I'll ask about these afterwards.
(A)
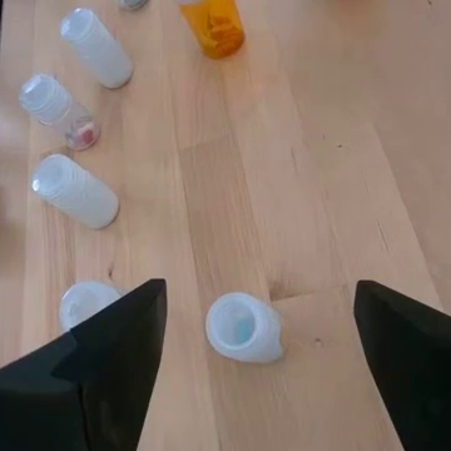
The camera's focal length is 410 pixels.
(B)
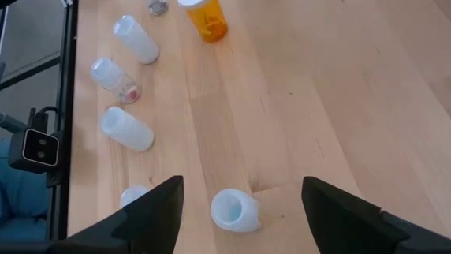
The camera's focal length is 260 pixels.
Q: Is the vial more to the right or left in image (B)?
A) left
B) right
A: A
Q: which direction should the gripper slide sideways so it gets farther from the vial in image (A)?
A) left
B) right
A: B
